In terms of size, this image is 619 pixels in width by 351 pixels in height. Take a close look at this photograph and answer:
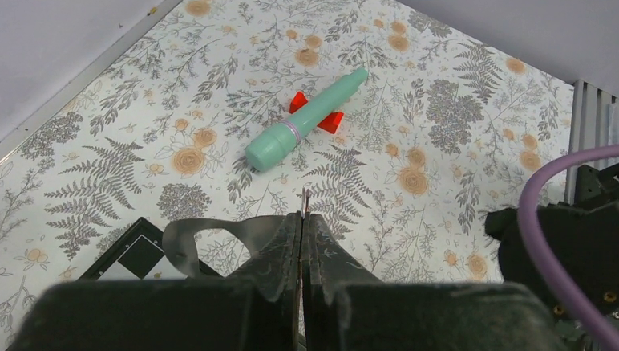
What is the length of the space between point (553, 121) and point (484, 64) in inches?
6.27

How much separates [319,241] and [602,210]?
14.7cm

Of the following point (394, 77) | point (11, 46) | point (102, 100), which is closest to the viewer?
point (11, 46)

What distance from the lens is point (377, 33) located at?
63.0cm

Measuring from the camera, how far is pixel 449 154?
21.06 inches

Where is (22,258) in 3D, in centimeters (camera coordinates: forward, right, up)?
(37.1, -31.0, -9.0)

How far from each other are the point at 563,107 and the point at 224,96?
60.8 centimetres

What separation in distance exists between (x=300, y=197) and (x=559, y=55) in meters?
0.59

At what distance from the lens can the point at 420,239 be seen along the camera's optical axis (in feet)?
1.51

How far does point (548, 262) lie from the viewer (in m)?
0.16

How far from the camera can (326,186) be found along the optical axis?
0.47 metres

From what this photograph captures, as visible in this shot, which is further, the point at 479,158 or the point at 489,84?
the point at 489,84

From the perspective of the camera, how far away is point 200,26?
56.3cm

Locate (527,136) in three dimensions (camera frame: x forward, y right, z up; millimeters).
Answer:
(582, 372, 67)

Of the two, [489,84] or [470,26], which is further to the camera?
[470,26]

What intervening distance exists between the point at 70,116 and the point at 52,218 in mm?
143

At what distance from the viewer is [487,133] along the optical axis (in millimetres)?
568

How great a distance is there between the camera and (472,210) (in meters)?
0.50

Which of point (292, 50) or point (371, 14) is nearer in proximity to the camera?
point (292, 50)

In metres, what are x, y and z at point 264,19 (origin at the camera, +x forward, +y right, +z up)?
(0.595, -0.078, 0.268)

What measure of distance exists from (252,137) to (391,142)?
0.687 feet

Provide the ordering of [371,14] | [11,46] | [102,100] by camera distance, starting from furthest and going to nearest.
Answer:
[371,14] → [102,100] → [11,46]

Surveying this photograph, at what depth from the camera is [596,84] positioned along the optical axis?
0.67m
